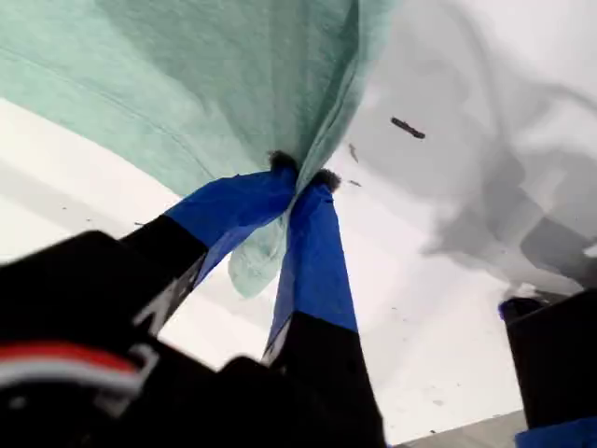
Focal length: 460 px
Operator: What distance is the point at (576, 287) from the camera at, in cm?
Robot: 20.9
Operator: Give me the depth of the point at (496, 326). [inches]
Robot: 9.6
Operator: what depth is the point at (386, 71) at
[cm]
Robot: 16.3
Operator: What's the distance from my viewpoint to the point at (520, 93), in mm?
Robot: 159
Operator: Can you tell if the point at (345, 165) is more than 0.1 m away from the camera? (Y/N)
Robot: Y
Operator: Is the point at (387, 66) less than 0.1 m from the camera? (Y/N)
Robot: N
